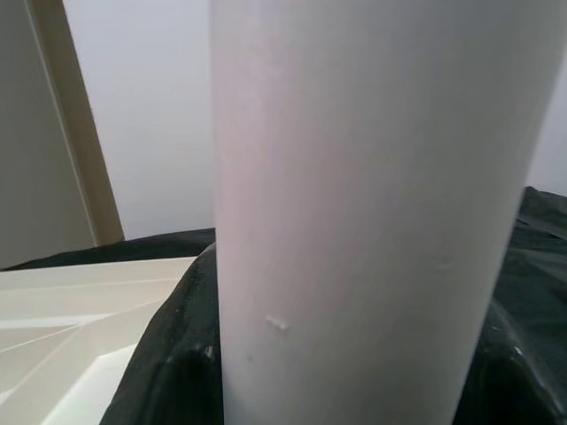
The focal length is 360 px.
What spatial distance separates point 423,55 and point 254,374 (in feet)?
0.170

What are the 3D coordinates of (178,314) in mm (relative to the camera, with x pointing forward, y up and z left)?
(64, -19, 19)

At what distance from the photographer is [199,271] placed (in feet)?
0.238

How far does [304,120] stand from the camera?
0.153 feet

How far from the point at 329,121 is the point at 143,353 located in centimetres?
4.8

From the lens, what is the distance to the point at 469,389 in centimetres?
6.2

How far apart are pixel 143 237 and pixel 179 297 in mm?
447

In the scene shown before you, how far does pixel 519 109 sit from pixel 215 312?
0.056 m

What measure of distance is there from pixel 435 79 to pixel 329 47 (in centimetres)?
1.4

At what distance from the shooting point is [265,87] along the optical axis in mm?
47

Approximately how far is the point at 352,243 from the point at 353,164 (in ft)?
0.037

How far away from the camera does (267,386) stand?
0.056 meters

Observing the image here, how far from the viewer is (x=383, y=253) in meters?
0.051

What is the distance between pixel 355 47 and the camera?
4.3cm

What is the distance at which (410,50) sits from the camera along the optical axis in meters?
0.043

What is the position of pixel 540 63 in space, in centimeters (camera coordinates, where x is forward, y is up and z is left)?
(4.7, 1.9, -3.4)

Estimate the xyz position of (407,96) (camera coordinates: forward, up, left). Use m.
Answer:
(0.044, 0.014, -0.015)

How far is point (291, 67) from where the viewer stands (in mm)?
45
